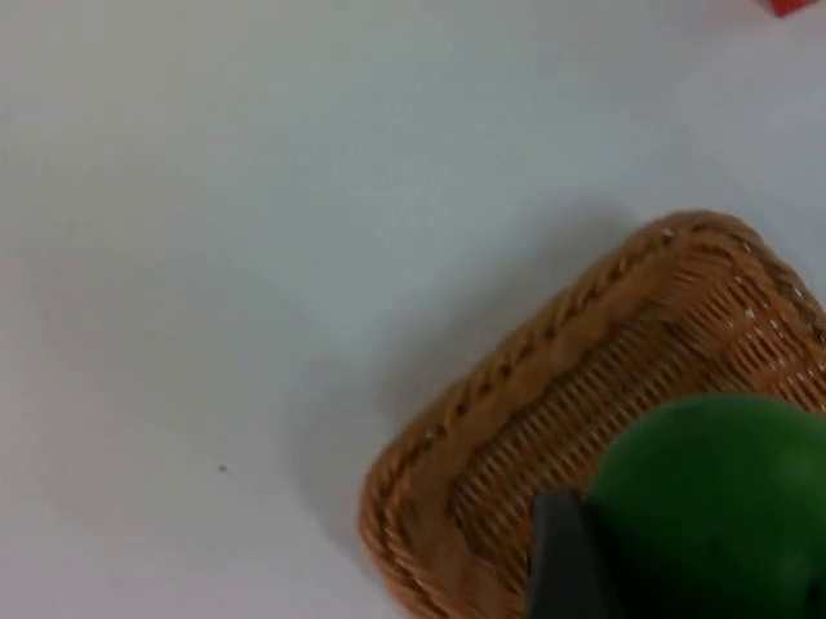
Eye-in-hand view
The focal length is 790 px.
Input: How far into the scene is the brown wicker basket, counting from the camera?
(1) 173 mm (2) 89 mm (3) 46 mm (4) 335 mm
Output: (4)
